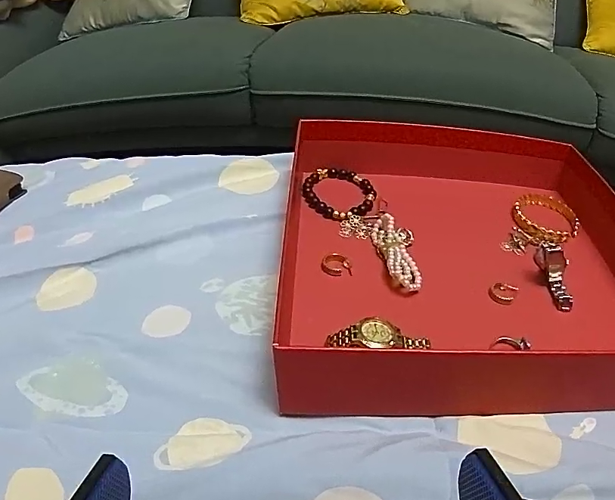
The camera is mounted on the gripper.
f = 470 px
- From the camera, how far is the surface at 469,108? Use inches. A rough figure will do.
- 33 inches
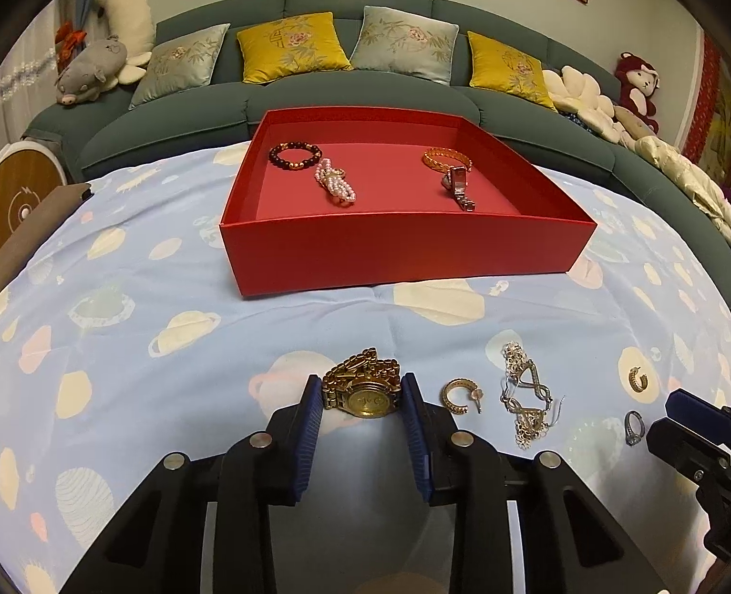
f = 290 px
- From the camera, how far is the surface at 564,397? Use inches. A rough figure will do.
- 5 inches
